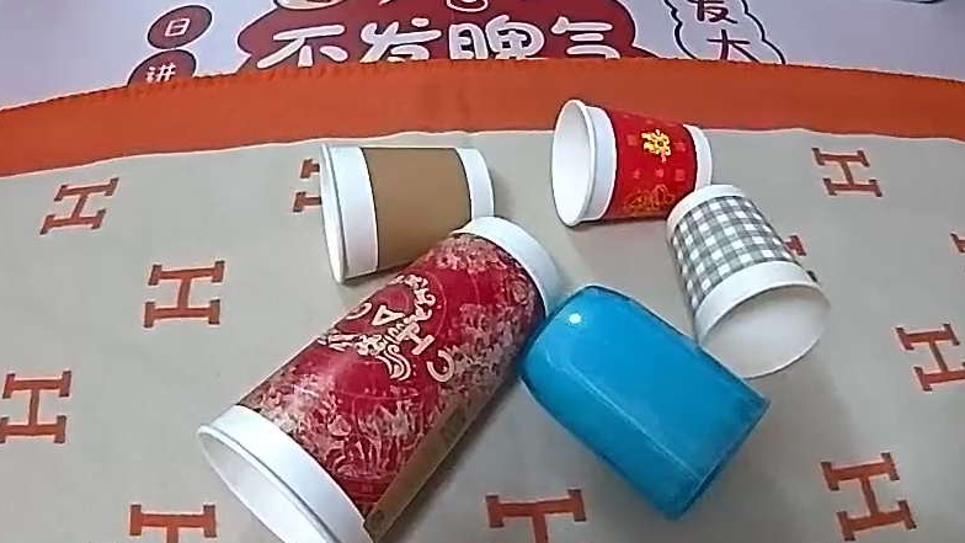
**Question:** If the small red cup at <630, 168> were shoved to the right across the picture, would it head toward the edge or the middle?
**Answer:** The edge.

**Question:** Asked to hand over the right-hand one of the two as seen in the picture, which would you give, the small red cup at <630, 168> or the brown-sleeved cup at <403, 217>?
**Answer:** The small red cup.

